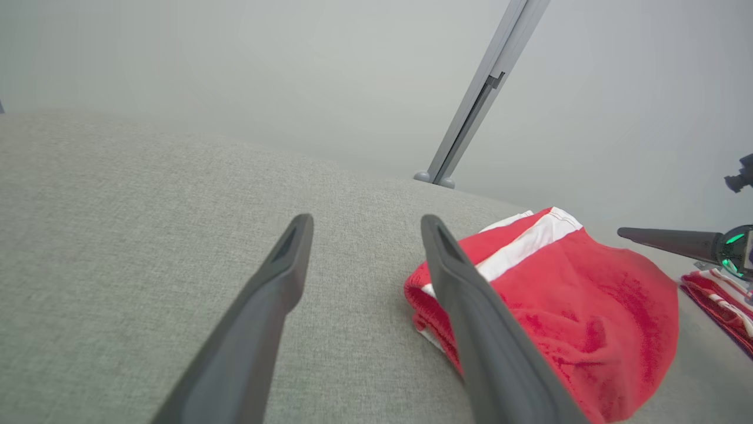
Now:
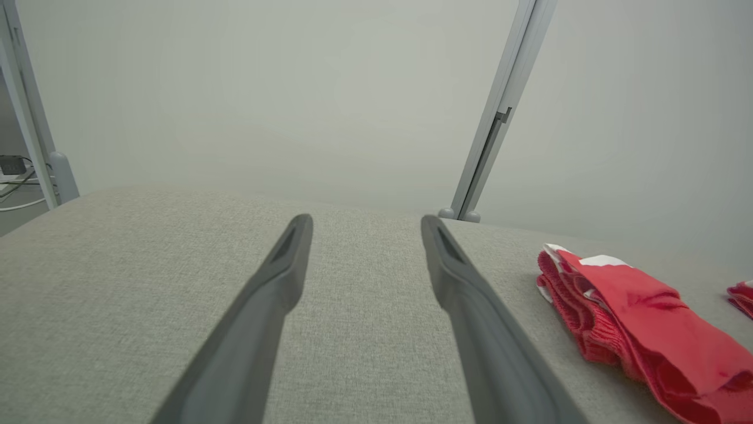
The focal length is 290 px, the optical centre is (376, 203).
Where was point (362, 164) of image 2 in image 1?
[340, 114]
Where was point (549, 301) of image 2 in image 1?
hidden
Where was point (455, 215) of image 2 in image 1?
[431, 179]
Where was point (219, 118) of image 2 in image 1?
[176, 39]
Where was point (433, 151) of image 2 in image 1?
[418, 109]
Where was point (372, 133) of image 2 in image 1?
[354, 81]
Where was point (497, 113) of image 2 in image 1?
[489, 77]
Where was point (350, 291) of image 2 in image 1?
[322, 252]
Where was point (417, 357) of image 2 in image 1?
[394, 329]
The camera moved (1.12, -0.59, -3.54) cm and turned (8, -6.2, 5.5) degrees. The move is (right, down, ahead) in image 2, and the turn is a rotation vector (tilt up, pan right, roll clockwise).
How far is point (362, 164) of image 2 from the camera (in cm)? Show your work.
Same point in image 1: (340, 114)
Lens distortion: small
Without the rotation = (340, 114) rotated by (-8, 6.2, -5.5) degrees = (366, 159)
Parallax in y = 159 − 164 = -5 px, too small to triangulate
Depth by eye ≈ 68.1 cm
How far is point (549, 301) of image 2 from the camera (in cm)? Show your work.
Same point in image 1: hidden, so can't triangulate
Depth by eye ≈ 29.0 cm
